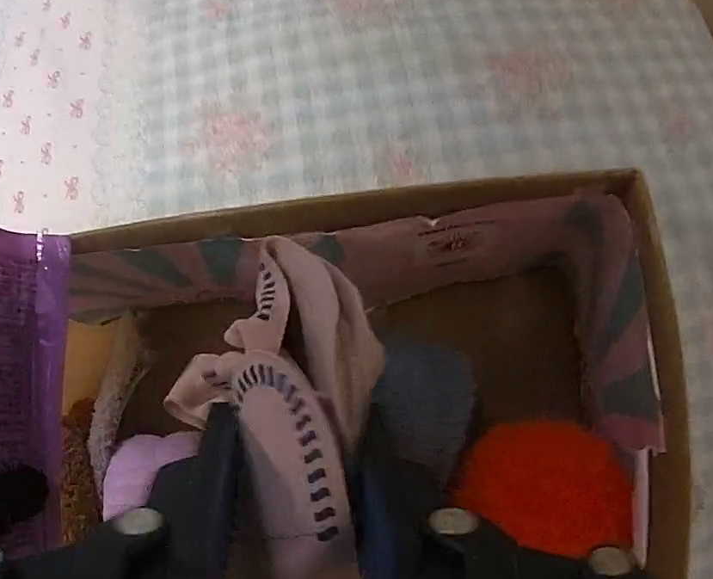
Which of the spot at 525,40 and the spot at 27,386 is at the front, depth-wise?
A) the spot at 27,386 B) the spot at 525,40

A) the spot at 27,386

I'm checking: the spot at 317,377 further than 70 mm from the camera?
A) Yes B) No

A) Yes

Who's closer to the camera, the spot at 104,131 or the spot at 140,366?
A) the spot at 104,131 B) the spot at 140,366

B) the spot at 140,366

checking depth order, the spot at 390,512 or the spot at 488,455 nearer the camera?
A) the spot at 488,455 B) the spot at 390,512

B) the spot at 390,512

